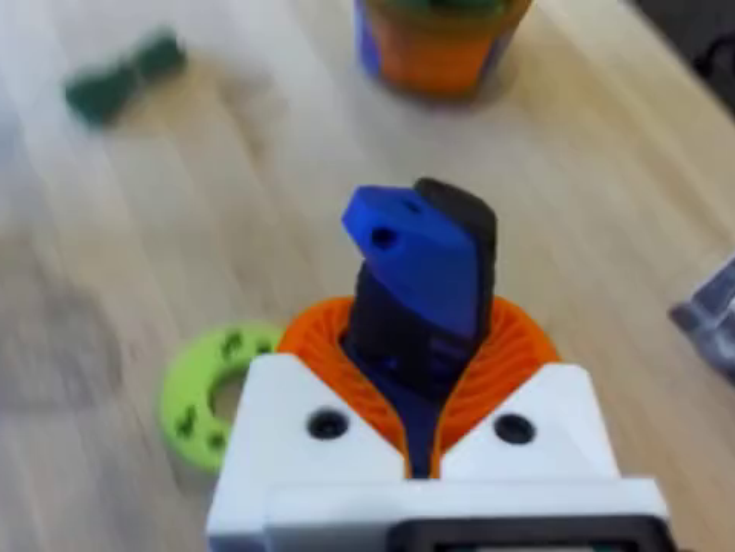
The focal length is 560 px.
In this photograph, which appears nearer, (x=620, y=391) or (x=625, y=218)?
(x=620, y=391)

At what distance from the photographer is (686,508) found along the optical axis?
0.34m

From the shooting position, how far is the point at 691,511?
0.34 meters

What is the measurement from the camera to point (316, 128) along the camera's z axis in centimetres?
43.2

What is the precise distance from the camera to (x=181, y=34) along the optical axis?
457 millimetres

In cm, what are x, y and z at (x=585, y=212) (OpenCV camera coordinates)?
(16.7, -4.9, 41.9)

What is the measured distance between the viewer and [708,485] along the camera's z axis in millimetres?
347

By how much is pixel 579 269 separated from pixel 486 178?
0.10 metres

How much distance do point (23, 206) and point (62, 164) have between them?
0.125ft

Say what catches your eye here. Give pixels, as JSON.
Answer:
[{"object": "screwdriver", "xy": [418, 276]}]

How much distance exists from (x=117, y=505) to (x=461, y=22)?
0.36 metres

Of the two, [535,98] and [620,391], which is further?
[535,98]

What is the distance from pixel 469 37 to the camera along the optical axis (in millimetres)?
386

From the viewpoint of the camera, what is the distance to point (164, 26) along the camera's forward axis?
1.506 feet

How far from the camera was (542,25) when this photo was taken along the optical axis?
1.609 feet

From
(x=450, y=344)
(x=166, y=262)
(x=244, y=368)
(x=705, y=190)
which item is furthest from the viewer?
(x=705, y=190)

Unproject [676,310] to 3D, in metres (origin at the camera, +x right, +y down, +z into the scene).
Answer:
(0.223, 0.025, 0.392)

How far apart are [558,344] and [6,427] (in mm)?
342
